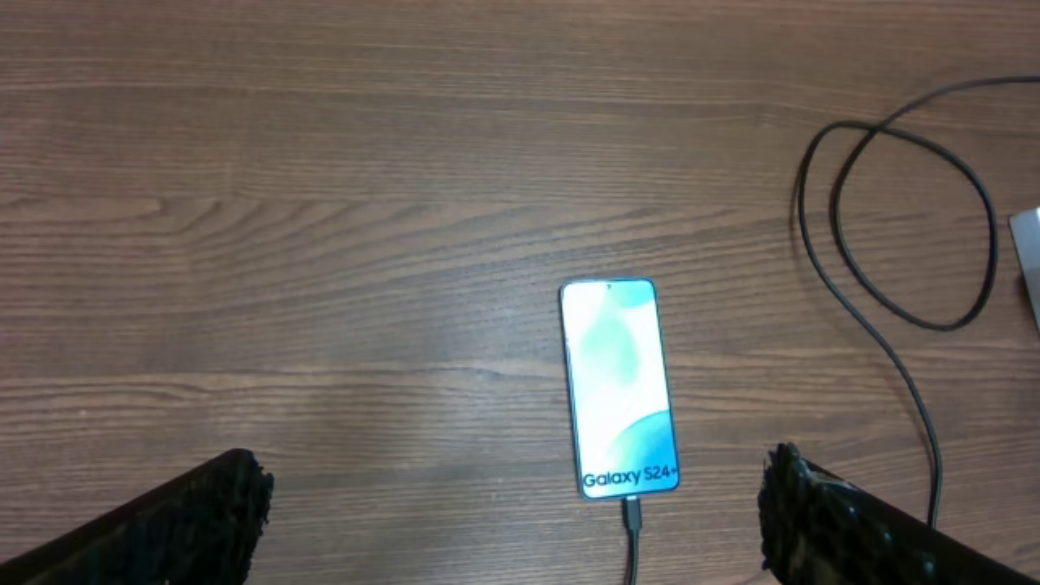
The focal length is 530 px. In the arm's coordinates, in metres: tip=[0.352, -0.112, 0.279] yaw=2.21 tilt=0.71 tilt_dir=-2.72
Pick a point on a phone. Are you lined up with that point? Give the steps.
Phone: at (623, 390)
Where the gripper would land if it went straight down: (444, 432)
Offset right in the image ≈ 0.129 m
Offset up in the image ≈ 0.031 m
Image right, in the arm's axes = (cos(yaw), sin(yaw)) = (cos(2.21), sin(2.21)) = (-0.597, 0.803)
Image up, in the arm's axes = (-sin(yaw), cos(yaw)) = (-0.803, -0.597)
Move = offset right * image right + offset up * image up = 0.129 * (-0.597, 0.803) + 0.031 * (-0.803, -0.597) = (-0.102, 0.085) m
New position = tip + move = (0.352, -0.112) + (-0.102, 0.085) = (0.250, -0.027) m
Distance to move = sqrt((-0.102)^2 + 0.085^2) = 0.133 m
Lined up (within 0.02 m)? 0.133 >= 0.02, so no
